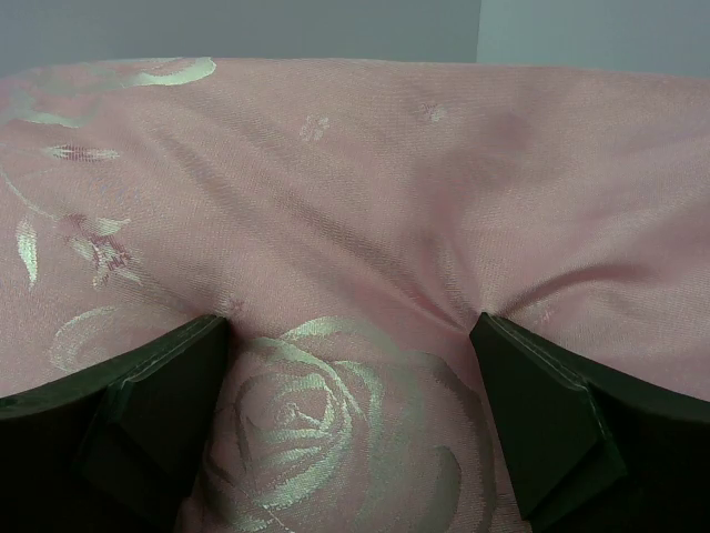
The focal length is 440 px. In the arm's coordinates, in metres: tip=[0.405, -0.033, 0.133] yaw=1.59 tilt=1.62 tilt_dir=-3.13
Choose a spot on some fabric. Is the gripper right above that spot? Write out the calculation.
Fabric: at (366, 166)
Where the gripper would land: (344, 320)
Error right in the picture ≈ 0.012 m
Error up in the picture ≈ 0.048 m
Picture right, in the arm's axes = (cos(yaw), sin(yaw)) = (cos(1.59), sin(1.59)) = (-0.019, 1.000)
Picture up, in the arm's axes = (-sin(yaw), cos(yaw)) = (-1.000, -0.019)
Move = error right × picture right + error up × picture up = 0.012 × (-0.019, 1.000) + 0.048 × (-1.000, -0.019) = (-0.048, 0.011) m
New position = tip + move = (0.405, -0.033) + (-0.048, 0.011) = (0.357, -0.022) m
Length of the move = √((-0.048)² + 0.011²) = 0.049 m
Lined up (within 0.02 m)? 0.049 ≥ 0.02, so no
